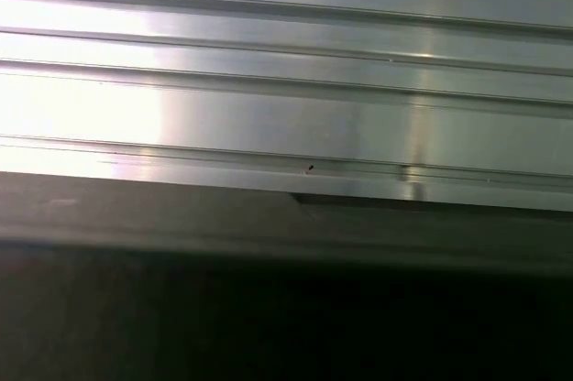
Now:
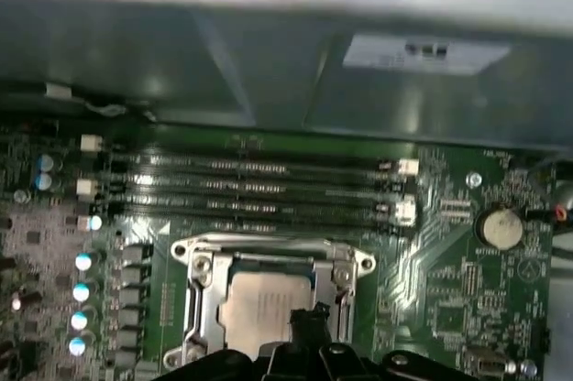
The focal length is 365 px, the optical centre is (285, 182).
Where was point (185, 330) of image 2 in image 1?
out of view
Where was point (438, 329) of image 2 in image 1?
out of view
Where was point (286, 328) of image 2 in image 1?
out of view
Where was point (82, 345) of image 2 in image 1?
out of view
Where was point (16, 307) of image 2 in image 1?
out of view
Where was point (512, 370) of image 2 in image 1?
out of view
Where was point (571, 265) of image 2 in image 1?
out of view
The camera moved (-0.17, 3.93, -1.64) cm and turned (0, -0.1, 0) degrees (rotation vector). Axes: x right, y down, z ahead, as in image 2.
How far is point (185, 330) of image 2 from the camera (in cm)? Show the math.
In image 1: out of view, so can't triangulate
Depth by eye ≈ 17.9 cm
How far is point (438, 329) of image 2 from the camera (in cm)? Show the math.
In image 1: out of view, so can't triangulate
Depth by eye ≈ 18.6 cm
